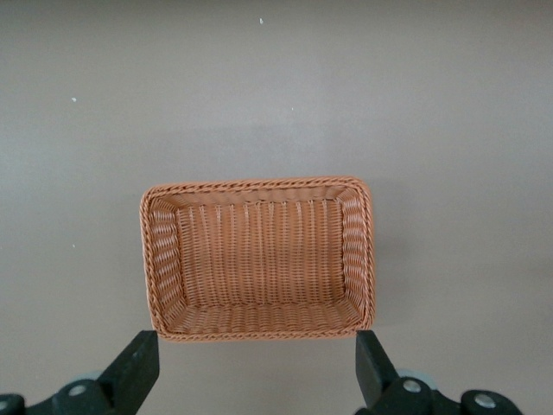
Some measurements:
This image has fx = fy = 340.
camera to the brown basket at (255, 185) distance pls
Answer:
48.9 centimeters.
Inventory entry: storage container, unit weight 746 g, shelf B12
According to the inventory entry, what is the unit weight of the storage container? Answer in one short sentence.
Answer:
The unit weight is 746 g.
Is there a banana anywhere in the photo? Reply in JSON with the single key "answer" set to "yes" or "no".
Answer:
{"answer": "no"}
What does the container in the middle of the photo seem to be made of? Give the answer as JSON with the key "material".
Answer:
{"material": "wicker"}
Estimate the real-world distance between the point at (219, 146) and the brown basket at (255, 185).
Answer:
10.8 centimeters.
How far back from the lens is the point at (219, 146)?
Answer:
54.5 centimeters.
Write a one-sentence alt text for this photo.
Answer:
An empty woven basket sits on a plain grey surface, with two dark gripper fingers at the bottom edge.
